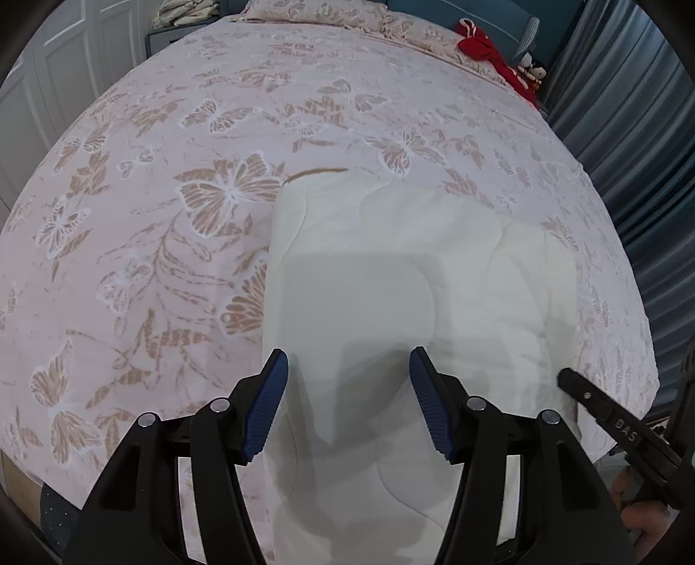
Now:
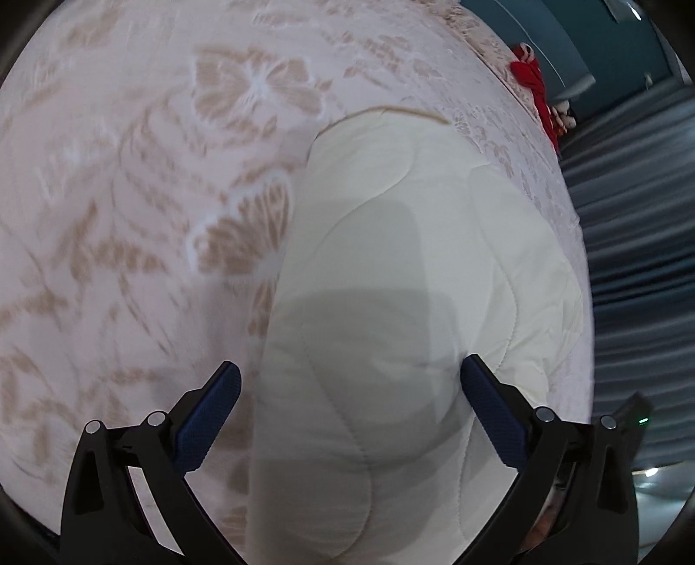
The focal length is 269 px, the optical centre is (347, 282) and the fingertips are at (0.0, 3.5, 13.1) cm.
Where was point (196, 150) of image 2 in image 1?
[204, 257]
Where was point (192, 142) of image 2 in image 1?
[200, 253]
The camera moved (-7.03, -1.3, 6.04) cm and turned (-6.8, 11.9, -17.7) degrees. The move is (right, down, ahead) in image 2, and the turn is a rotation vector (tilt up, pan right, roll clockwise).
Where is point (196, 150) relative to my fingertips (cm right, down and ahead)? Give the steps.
In image 1: (204, 257)
Lens distortion: too large to triangulate
Depth ≈ 14.0 cm
Right of the camera ≈ -9.9 cm
Down from the camera ≈ -8.7 cm
From the fingertips = (right, down, depth) - fingertips = (-9.9, -8.7, 14.0) - (0.0, 3.5, 13.1) = (-9.9, -12.2, 0.9) cm
Between the fingers? no
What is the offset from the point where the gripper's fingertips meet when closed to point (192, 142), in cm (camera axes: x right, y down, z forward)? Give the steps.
In image 1: (200, 253)
Lens distortion: too large to triangulate
Depth ≈ 13.9 cm
Right of the camera ≈ -10.3 cm
Down from the camera ≈ -9.3 cm
From the fingertips = (right, down, depth) - fingertips = (-10.3, -9.3, 13.9) - (0.0, 3.5, 13.1) = (-10.3, -12.8, 0.8) cm
Between the fingers? no
